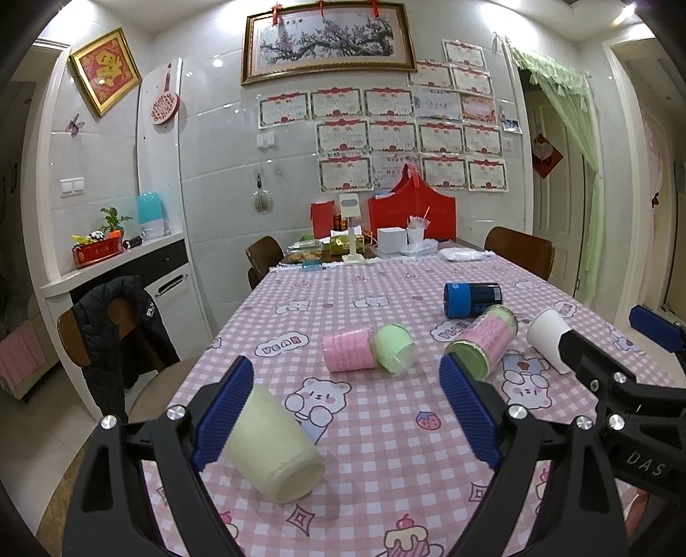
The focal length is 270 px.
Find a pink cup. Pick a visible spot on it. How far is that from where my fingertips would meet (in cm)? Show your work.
Where the fingertips would meet: pixel (344, 355), depth ≈ 13.1 cm
Pink cup: pixel (346, 351), depth ≈ 33.9 cm
Forward = object depth - fingertip depth = 33.9 - 13.1 = 20.8 cm
Right of the fingertips ≈ 0.2 cm
Down from the fingertips ≈ 4.9 cm
Straight-line distance = √(forward² + right² + down²) = √(20.8² + 0.2² + 4.9²) = 21.4 cm
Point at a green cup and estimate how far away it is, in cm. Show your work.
Pixel: (394, 345)
Edge pixels: (376, 356), (412, 339)
Size in pixels = √((412 - 376)² + (356 - 339)²) = 40 px
Physical size ≈ 5.3 cm
Depth = focal length · physical size / size in pixels = 270 · 5.3 / 40 = 35.8 cm
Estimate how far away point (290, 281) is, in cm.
76.1
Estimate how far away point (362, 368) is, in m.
0.348
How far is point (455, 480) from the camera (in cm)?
18.1
